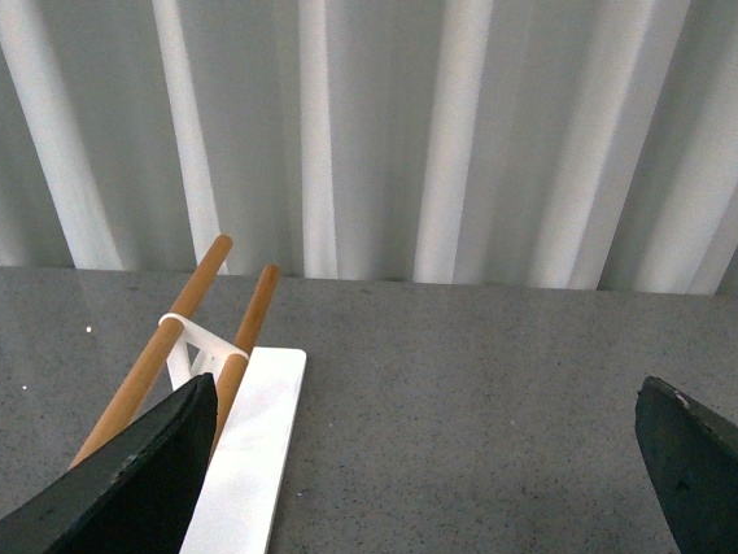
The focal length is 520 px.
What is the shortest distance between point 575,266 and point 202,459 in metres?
0.64

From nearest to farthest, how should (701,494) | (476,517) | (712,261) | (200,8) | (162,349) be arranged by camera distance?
1. (701,494)
2. (162,349)
3. (476,517)
4. (200,8)
5. (712,261)

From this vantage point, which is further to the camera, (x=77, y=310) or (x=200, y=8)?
(x=77, y=310)

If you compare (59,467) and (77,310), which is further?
(77,310)

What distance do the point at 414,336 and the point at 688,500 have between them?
0.49 metres

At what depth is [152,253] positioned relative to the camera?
2.322 ft

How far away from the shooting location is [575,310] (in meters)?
0.64

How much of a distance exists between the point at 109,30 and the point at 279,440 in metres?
0.46

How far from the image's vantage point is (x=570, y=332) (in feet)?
1.95

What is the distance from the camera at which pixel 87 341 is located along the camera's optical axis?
546mm

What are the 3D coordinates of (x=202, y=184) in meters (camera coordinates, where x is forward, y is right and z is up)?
(0.599, -0.191, 0.106)

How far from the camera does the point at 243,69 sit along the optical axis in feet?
1.85

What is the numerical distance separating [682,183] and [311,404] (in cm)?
50.5

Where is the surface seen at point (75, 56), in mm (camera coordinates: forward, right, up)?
(545, -307, 231)

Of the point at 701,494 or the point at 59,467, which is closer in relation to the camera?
the point at 701,494

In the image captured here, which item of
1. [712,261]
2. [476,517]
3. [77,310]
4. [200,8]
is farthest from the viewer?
[712,261]

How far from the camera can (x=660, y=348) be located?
0.58 metres

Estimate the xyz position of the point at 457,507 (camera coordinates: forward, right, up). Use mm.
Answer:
(390, 67, -176)

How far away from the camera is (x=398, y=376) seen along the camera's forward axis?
517 mm

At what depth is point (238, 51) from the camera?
0.55m

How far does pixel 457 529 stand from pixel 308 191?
40.4 cm

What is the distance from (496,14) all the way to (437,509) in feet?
1.50

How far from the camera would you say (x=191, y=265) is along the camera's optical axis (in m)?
0.72
